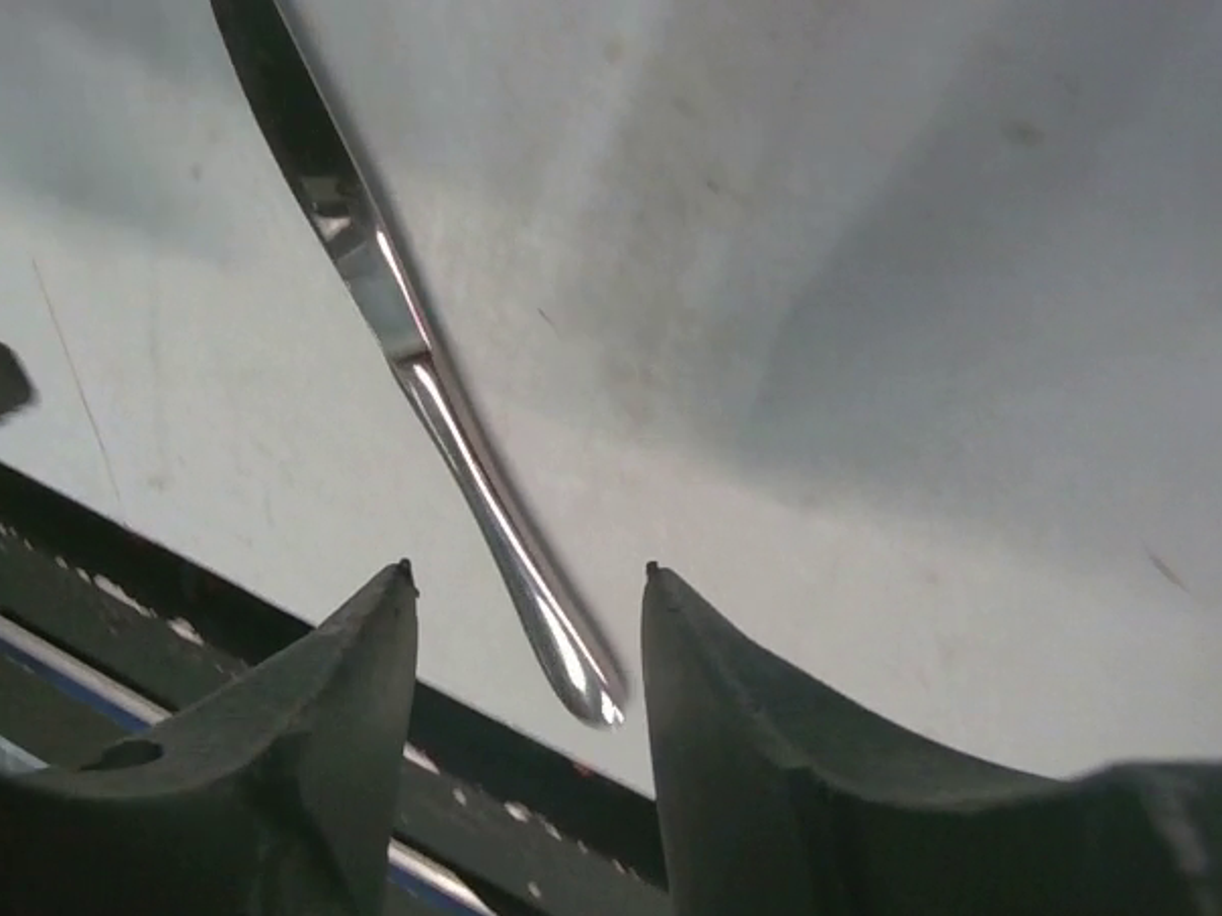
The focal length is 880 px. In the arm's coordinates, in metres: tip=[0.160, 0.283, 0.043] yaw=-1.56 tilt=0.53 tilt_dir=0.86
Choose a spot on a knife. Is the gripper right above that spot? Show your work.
Knife: at (329, 181)
Where the gripper would land: (600, 483)
Gap right in the image: about -0.056 m
Gap up in the image: about 0.055 m
Image right, in the arm's axes = (cos(yaw), sin(yaw)) = (cos(-1.56), sin(-1.56)) = (0.011, -1.000)
Image up, in the arm's axes = (-sin(yaw), cos(yaw)) = (1.000, 0.011)
Move = gap right * image right + gap up * image up = -0.056 * (0.011, -1.000) + 0.055 * (1.000, 0.011) = (0.054, 0.057) m
Target = tip + move = (0.160, 0.283) + (0.054, 0.057) = (0.214, 0.340) m
Distance to move = sqrt(0.054^2 + 0.057^2) = 0.079 m
Lined up (within 0.02 m)? 0.079 >= 0.02, so no
